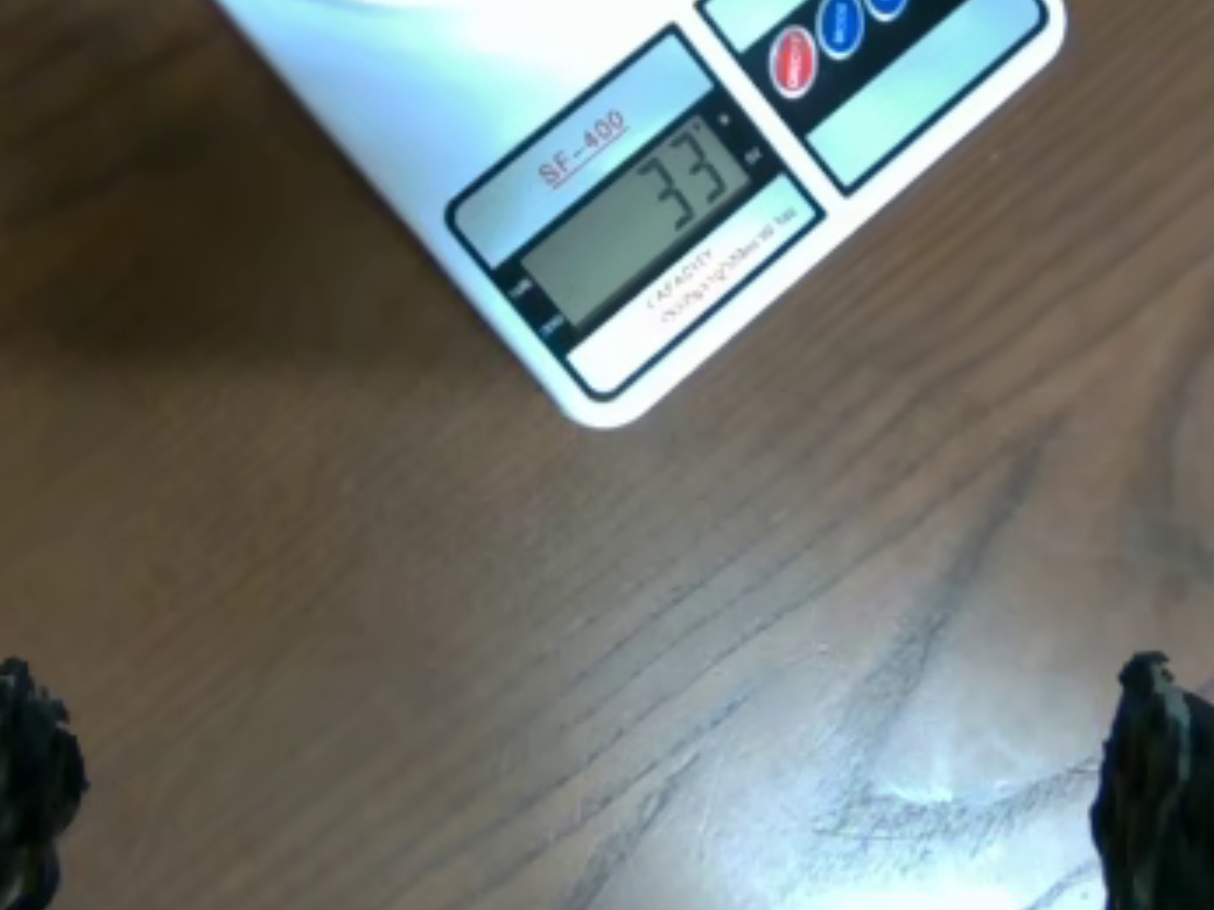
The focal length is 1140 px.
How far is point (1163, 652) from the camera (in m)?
0.271
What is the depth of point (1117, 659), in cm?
26.8
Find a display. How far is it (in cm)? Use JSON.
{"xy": [662, 201], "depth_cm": 25.2}
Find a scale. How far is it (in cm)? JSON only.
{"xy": [638, 96], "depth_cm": 25.2}
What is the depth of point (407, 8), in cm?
24.3
